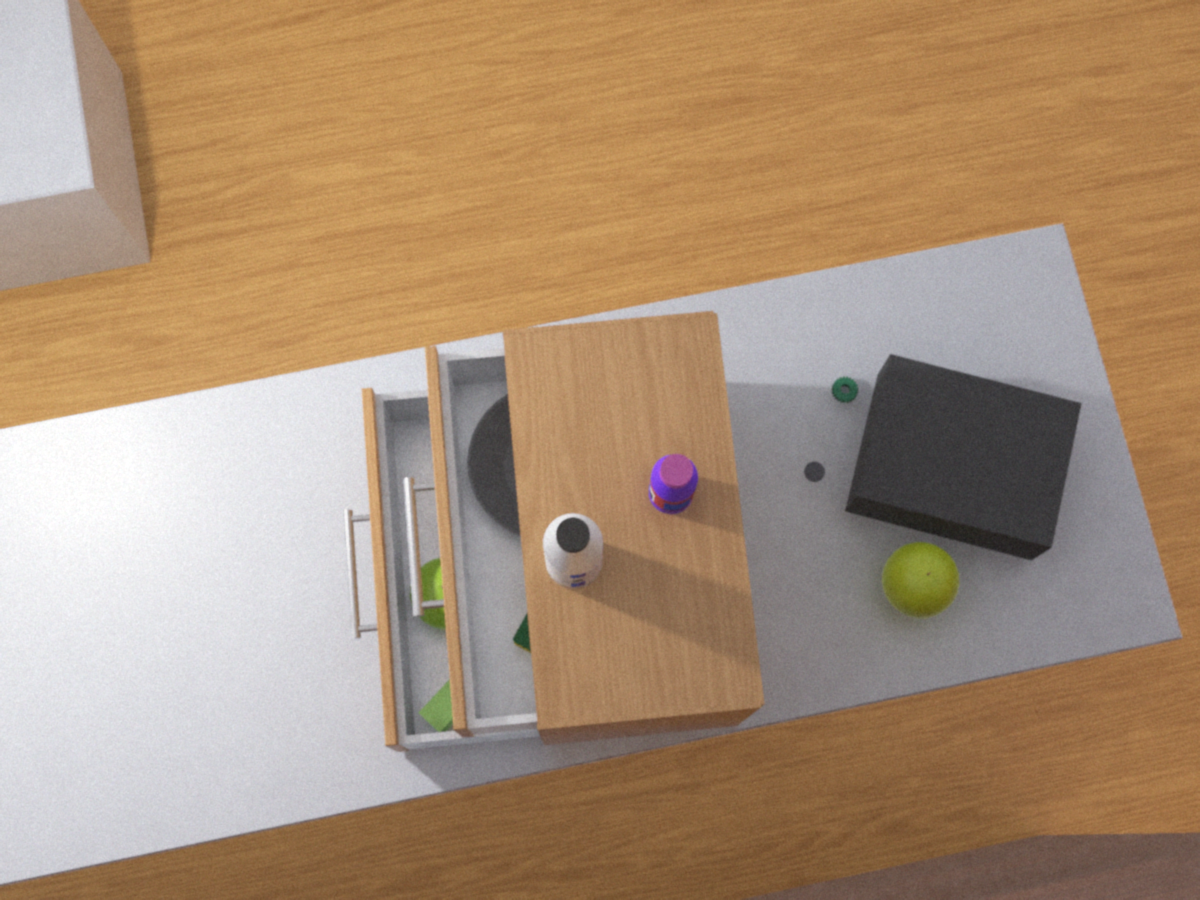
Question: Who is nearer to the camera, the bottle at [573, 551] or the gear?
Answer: The bottle

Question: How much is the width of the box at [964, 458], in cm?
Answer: Roughly 22 cm

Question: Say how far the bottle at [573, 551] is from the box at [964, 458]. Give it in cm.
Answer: Roughly 55 cm

